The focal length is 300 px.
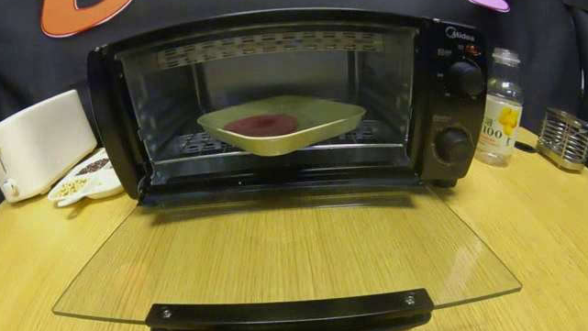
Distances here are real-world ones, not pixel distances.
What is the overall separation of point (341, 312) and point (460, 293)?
98 millimetres

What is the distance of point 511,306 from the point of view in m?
0.130

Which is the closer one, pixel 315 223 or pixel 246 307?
pixel 246 307

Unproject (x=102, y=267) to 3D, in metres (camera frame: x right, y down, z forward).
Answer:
(-0.162, 0.085, 0.192)

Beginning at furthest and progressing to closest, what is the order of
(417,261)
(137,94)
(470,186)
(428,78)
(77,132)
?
(77,132) → (470,186) → (137,94) → (428,78) → (417,261)

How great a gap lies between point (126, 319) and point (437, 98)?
0.291 metres

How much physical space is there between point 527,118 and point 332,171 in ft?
2.362

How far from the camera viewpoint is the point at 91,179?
0.328 m

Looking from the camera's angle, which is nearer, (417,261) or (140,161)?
(417,261)

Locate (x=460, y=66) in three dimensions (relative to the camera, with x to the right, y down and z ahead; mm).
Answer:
(128, -98, 194)

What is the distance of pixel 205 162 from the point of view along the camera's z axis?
24.9 centimetres

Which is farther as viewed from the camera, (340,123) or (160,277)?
(340,123)

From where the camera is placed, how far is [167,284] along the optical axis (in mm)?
173

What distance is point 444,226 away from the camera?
0.696 feet

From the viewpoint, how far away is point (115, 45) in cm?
18.6

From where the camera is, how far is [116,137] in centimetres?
22.3

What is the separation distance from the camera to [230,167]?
0.249 meters

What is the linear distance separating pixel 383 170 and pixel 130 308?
232 millimetres

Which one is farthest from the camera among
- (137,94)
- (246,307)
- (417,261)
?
(137,94)

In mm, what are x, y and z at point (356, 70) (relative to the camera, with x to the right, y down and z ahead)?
(81, -150, 374)

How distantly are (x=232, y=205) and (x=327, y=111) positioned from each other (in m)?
0.147

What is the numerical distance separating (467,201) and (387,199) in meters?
0.083

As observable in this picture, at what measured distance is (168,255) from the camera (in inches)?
7.98
